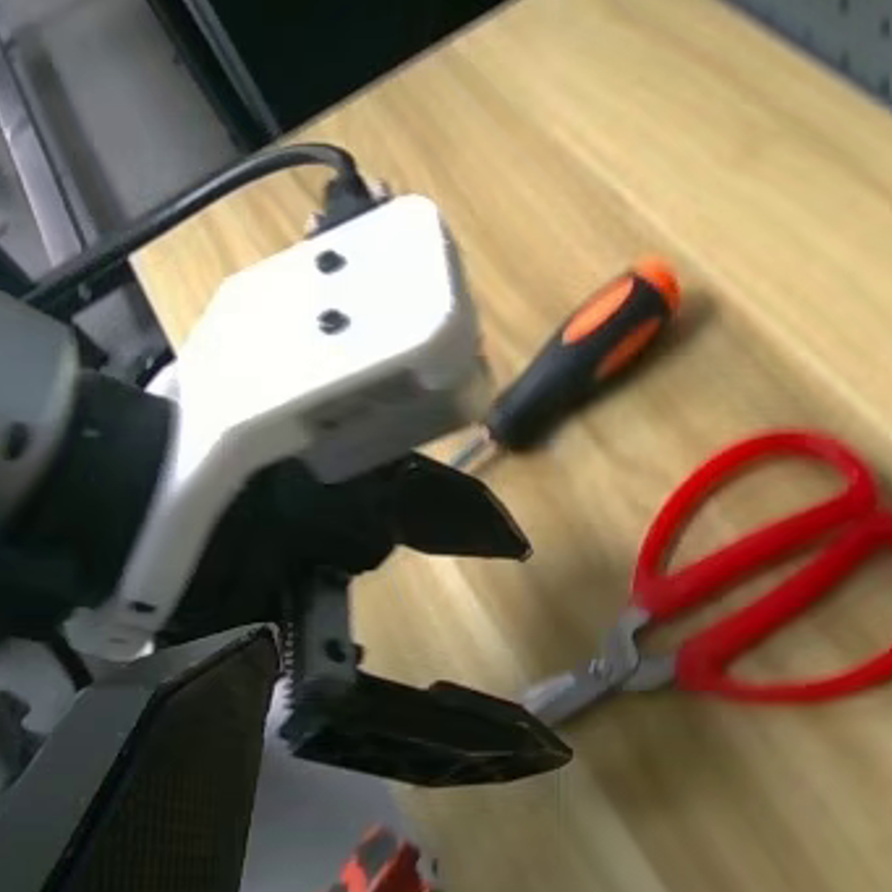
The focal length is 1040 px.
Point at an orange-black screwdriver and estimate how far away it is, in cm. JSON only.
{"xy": [566, 362], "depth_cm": 35.5}
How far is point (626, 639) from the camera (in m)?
0.310
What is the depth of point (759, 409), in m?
0.345
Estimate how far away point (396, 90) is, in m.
0.507
